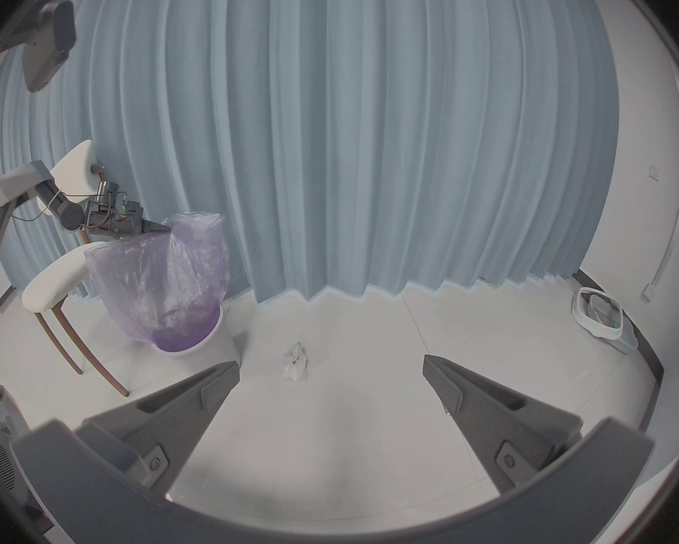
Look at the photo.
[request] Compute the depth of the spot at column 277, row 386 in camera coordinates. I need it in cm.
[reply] approx. 56.2 cm
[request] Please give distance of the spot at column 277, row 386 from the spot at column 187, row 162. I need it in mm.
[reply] approx. 770 mm
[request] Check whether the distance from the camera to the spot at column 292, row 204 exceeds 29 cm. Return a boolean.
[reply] true
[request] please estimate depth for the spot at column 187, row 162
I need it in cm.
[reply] approx. 49.7 cm
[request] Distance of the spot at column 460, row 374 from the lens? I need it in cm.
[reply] approx. 7.1 cm
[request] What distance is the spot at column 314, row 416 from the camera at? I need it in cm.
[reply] approx. 49.3 cm
